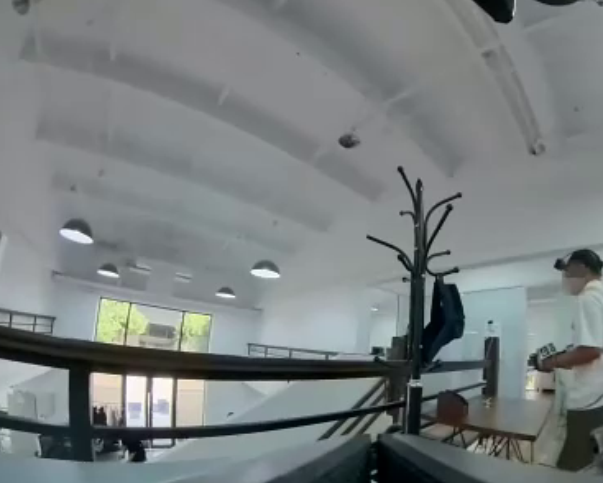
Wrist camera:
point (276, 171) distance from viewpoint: 4.011 meters
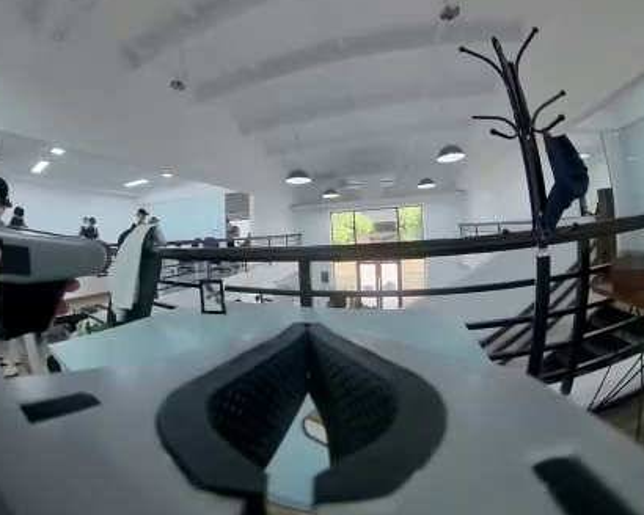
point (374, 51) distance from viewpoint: 2.487 meters
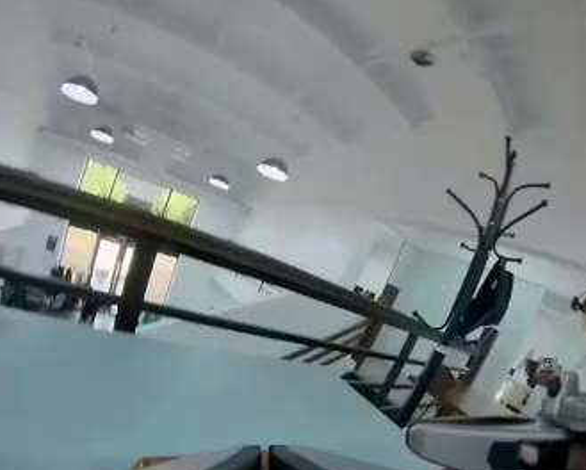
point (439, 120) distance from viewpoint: 3.395 meters
